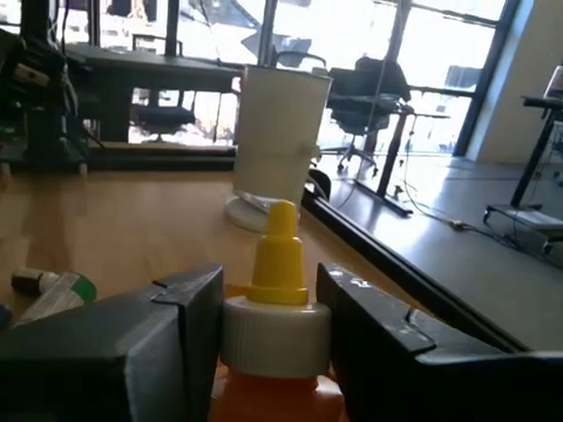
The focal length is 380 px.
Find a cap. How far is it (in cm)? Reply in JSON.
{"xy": [275, 326], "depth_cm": 8.2}
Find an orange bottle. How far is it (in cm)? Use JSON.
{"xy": [272, 387], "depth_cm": 8.3}
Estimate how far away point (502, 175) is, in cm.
433.6
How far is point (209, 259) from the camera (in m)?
0.411
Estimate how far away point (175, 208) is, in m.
0.523
